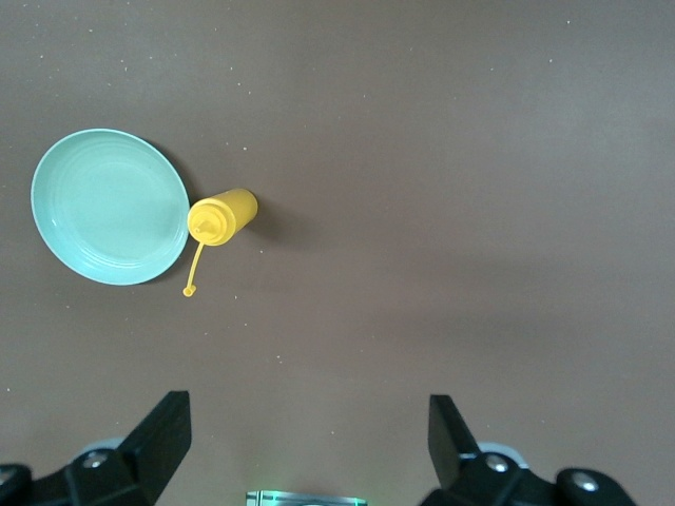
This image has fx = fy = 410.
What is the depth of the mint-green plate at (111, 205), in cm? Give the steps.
Actual size ≈ 19.7 cm
Edges: (110, 130), (110, 284)
Apparent size = 284 - 130 = 154 px
Depth = focal length * actual size / apparent size = 410 * 19.7 / 154 = 52.4 cm
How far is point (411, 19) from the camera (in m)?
0.482
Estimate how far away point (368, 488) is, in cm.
65.1
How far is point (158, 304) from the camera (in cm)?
56.9
